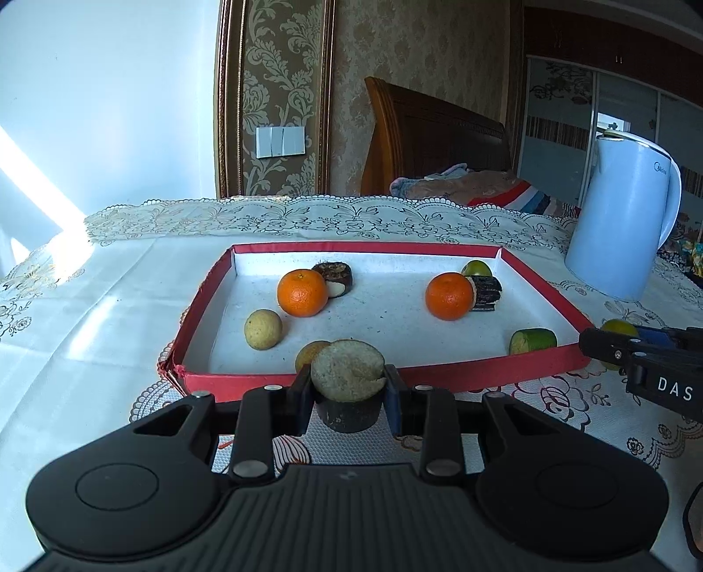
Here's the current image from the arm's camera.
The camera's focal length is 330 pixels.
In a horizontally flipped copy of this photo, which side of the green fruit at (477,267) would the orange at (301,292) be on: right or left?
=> right
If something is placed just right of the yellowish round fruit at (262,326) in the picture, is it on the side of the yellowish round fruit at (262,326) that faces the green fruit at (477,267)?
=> yes
